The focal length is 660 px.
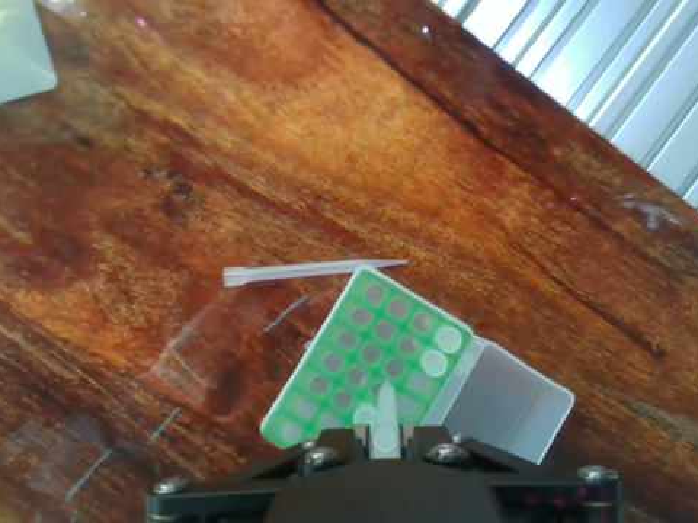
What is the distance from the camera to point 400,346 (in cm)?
41.2

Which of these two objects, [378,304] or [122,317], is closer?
[378,304]

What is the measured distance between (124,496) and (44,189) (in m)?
0.255

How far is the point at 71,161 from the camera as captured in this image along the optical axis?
0.550 meters

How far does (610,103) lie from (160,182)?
1.254ft

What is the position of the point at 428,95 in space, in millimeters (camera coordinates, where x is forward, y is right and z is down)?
(547, 66, -140)

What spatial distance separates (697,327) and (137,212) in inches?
18.79

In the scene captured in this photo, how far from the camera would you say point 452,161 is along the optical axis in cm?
54.6

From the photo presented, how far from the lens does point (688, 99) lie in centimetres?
54.7

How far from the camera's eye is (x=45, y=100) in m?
0.551

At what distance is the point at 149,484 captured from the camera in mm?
547

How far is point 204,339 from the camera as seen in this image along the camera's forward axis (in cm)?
54.8

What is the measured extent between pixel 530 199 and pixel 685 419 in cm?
22.8

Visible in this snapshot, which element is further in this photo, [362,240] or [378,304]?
[362,240]

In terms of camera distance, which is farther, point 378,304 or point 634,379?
point 634,379

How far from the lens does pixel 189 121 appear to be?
549 mm

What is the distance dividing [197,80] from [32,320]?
23.4 centimetres

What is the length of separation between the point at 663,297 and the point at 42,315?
51.2 centimetres

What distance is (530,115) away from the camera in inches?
21.49

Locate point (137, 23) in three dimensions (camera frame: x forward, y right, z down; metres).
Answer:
(0.550, -0.172, -0.194)

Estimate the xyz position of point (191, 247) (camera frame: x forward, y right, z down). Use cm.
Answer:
(54.9, -12.9, -1.1)
